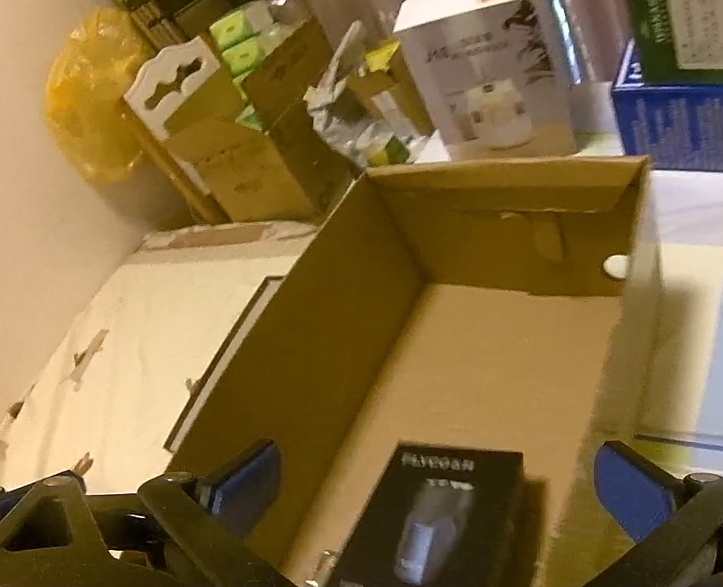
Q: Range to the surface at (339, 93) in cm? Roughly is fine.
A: 108 centimetres
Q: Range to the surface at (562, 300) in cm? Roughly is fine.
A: 39 centimetres
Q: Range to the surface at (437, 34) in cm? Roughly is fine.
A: 45 centimetres
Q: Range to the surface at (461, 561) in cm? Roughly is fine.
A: 23 centimetres
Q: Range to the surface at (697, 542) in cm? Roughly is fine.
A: 6 centimetres
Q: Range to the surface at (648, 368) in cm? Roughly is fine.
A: 31 centimetres
